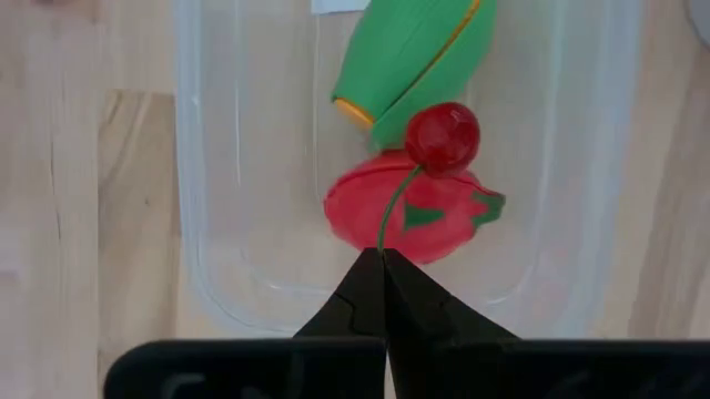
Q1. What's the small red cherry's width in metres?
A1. 0.025m.

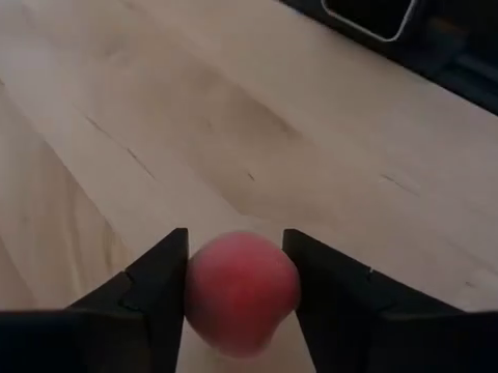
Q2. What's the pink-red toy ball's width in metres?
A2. 0.029m.

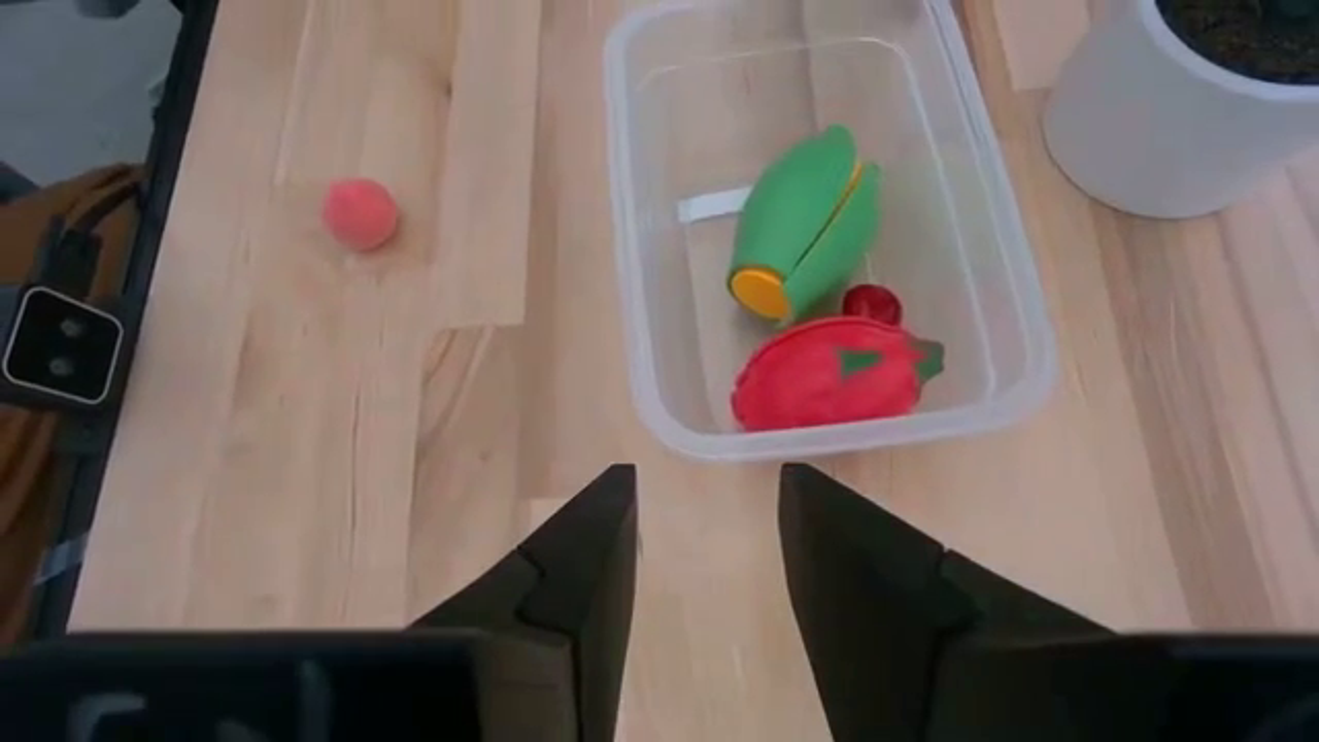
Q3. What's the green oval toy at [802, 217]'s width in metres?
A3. 0.050m.

